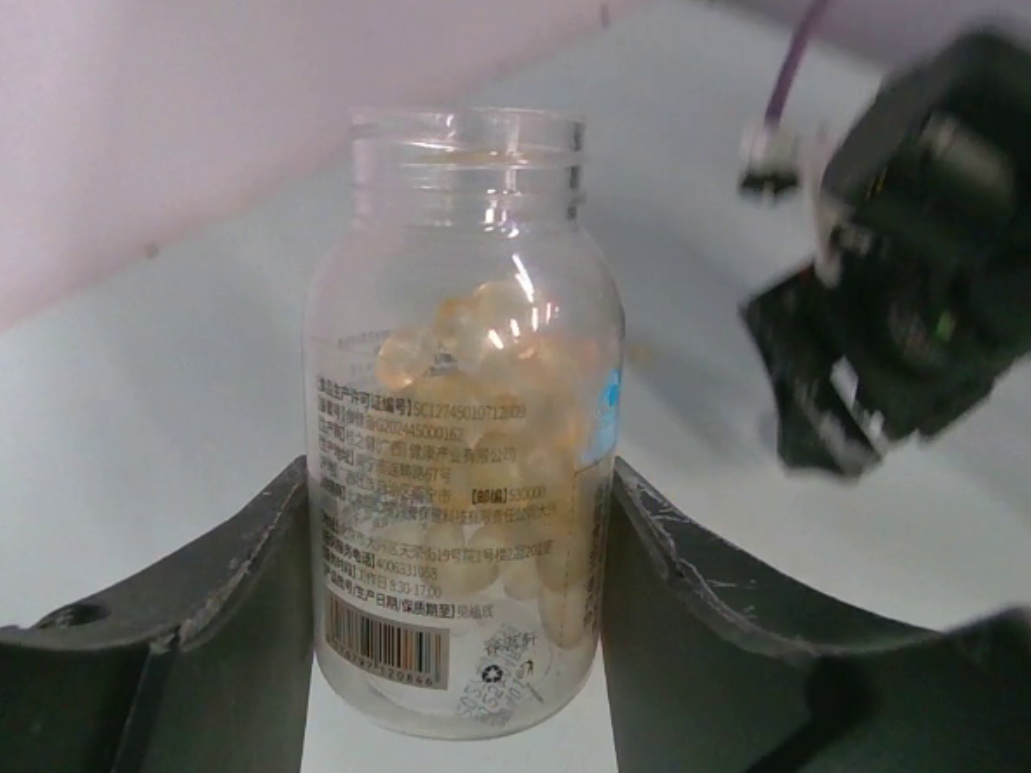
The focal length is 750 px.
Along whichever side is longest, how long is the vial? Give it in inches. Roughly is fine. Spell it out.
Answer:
four inches
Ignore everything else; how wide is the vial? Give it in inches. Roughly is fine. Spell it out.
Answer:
two inches
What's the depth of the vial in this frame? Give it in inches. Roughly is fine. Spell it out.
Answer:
four inches
